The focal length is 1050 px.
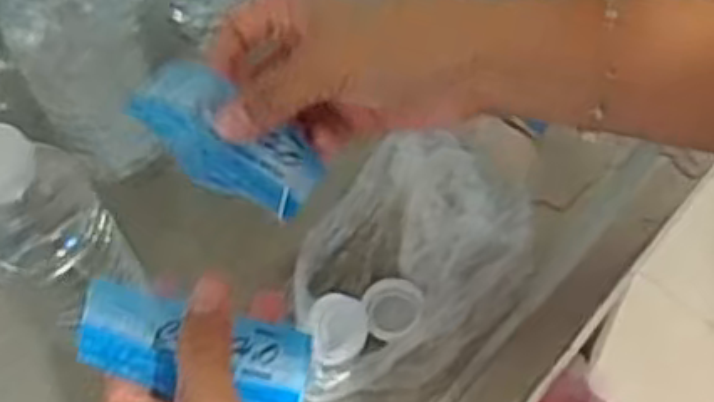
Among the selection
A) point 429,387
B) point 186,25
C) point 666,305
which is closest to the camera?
point 429,387

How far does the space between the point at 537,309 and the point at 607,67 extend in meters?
0.174

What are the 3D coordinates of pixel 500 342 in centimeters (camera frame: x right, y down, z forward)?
(7.3, 7.2, 53.7)

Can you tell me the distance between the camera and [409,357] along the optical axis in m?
0.522

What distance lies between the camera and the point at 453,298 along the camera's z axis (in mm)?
531

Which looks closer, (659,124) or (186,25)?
(659,124)

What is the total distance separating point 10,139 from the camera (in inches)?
16.21

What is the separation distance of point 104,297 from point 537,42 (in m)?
0.199

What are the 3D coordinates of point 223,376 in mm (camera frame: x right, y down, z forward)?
(-47, 62, 375)

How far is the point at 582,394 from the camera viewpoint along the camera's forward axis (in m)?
0.831

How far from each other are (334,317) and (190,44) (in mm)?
203

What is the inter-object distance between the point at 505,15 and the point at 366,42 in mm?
55

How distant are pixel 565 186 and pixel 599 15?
0.172 metres

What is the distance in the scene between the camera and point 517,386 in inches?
20.97

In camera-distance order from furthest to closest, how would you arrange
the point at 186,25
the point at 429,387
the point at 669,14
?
the point at 186,25, the point at 429,387, the point at 669,14

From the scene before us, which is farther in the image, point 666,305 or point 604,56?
point 666,305

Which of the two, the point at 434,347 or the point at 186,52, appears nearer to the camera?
the point at 434,347

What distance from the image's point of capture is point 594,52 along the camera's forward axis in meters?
0.408

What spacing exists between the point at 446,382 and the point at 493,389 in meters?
0.025

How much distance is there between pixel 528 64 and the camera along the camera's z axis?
41.2 centimetres

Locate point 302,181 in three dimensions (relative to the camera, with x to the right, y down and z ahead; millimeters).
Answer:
(-23, -8, 437)

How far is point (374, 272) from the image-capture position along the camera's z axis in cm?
55.8

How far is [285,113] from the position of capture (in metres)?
0.428
